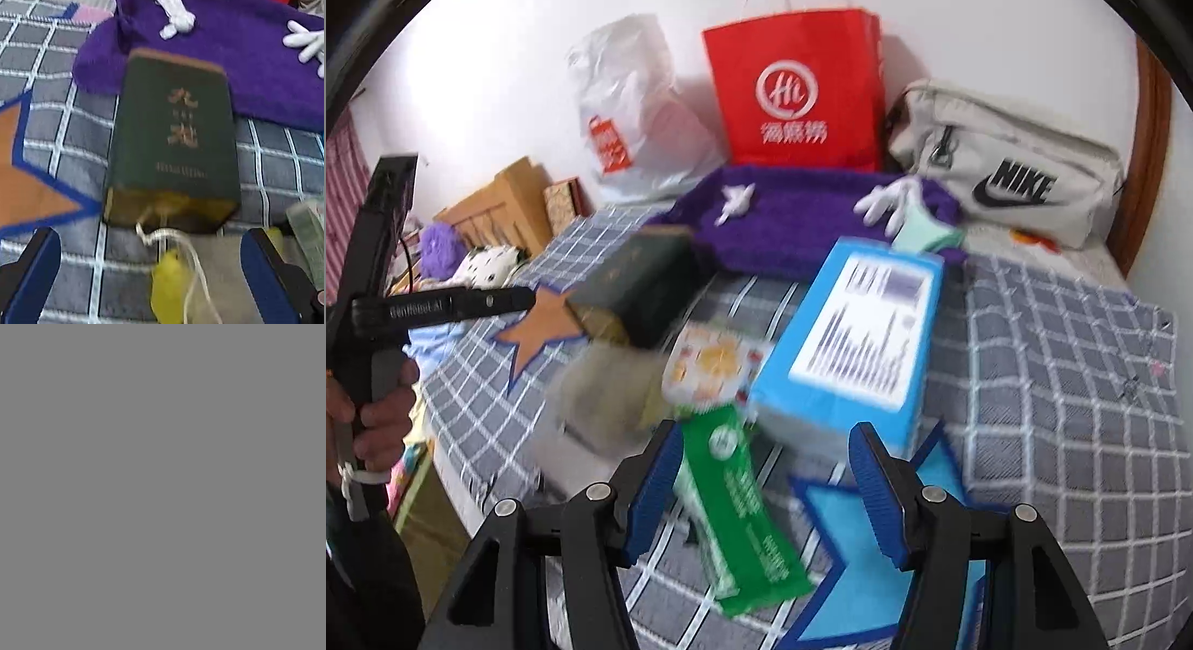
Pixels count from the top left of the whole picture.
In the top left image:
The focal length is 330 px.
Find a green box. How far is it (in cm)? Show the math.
Position in the image: (174, 135)
Opposite edges: (111, 136), (235, 146)
Span in the image = √((235 − 111)² + (146 − 136)²) = 124 px
True span ≈ 7.8 cm
Depth = focal length × true span / span in the image = 330 × 7.8 / 124 = 20.8 cm
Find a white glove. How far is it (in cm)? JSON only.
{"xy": [322, 47], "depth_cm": 37.7}
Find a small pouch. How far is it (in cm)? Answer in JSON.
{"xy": [209, 291], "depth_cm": 16.3}
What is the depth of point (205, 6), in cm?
40.8
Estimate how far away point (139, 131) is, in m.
0.194
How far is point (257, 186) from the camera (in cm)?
27.0
